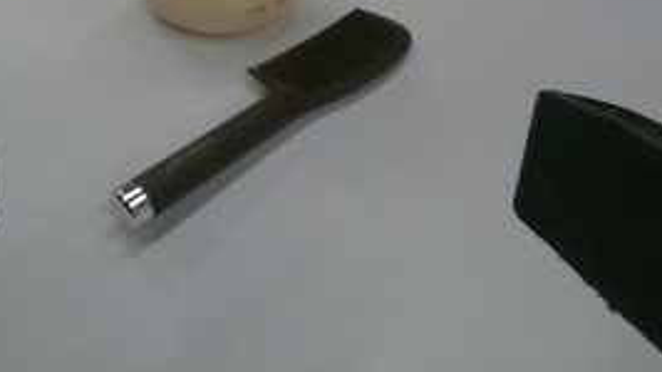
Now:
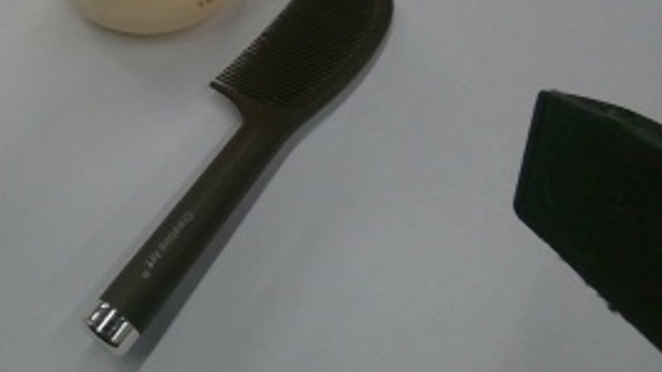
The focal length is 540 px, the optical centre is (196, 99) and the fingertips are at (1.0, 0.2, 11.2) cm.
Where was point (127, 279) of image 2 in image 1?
[154, 170]
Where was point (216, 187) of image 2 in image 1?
[237, 127]
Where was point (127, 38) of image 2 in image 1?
[190, 35]
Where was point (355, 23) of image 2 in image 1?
[377, 46]
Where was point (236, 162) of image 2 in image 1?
[257, 115]
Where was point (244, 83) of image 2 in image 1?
[273, 70]
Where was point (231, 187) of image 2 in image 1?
[249, 131]
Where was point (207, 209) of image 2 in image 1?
[227, 141]
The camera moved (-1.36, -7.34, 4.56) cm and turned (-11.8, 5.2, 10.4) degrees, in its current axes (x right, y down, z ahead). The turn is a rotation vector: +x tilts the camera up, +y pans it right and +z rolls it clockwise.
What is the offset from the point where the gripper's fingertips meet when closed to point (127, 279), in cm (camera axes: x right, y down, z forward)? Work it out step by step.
Same point in image 1: (154, 170)
Lens distortion: small
Without the rotation = (154, 170) rotated by (11.8, -5.2, -10.4) degrees = (108, 70)
Disparity in y = 70 - 279 = -209 px
Pixels from centre = 70 - 99 = -29 px
Depth = (focal length × move down - pixels from centre × move ahead) / disparity = (540 × (-7.34) - (-29) × 4.56) / (-209) = (-3963.6 - (-132.24)) / (-209) = -3831.36 / (-209) = 18.3 cm
Right of the camera = (x - centre x) × depth / focal length = (127 - 196) × 18.3 / 540 = -2.3 cm
Down from the camera = (y - centre y) × depth / focal length = (279 - 99) × 18.3 / 540 = 6.1 cm
Offset = (right, down, depth) - fingertips = (-2.3, 6.1, 18.3) - (1.0, 0.2, 11.2) = (-3.3, 5.9, 7.1) cm
Would closing now pinch that exact spot? no
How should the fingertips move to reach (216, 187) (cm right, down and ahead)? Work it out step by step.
Same point in image 1: (237, 127)
Lens distortion: small
Without the rotation = (237, 127) rotated by (11.8, -5.2, -10.4) degrees = (182, 12)
Disparity in y = 12 - 187 = -175 px
Pixels from centre = 12 - 99 = -87 px
Depth = (focal length × move down - pixels from centre × move ahead) / disparity = (540 × (-7.34) - (-87) × 4.56) / (-175) = (-3963.6 - (-396.72)) / (-175) = -3566.88 / (-175) = 20.4 cm
Right of the camera = (x - centre x) × depth / focal length = (216 - 196) × 20.4 / 540 = 0.8 cm
Down from the camera = (y - centre y) × depth / focal length = (187 - 99) × 20.4 / 540 = 3.3 cm
Offset = (right, down, depth) - fingertips = (0.8, 3.3, 20.4) - (1.0, 0.2, 11.2) = (-0.2, 3.1, 9.2) cm
Would closing now pinch that exact spot? no
